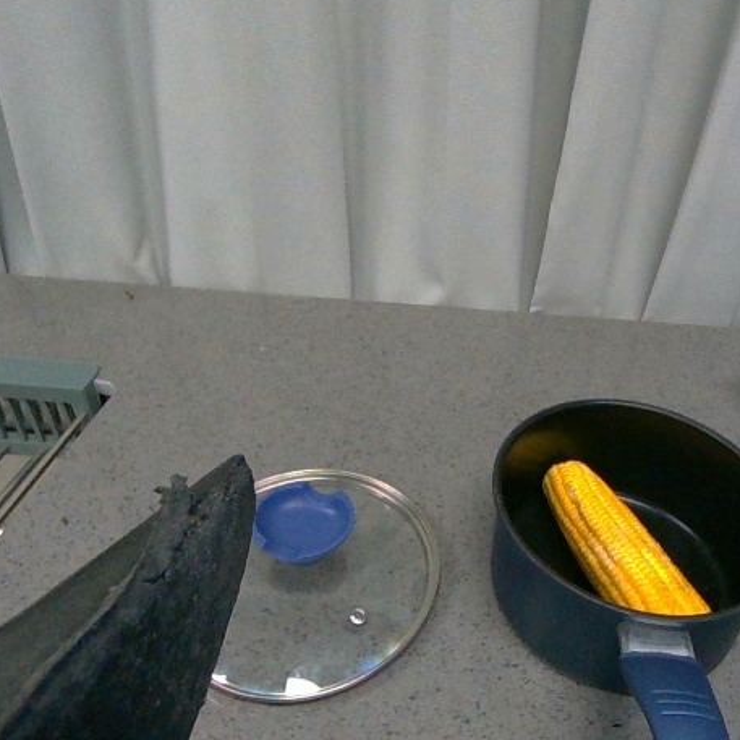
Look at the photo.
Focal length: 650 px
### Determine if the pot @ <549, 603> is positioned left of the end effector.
No

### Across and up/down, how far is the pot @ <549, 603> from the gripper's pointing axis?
Right 1.5 inches / down 8.2 inches

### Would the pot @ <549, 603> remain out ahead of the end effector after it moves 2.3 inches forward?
Yes

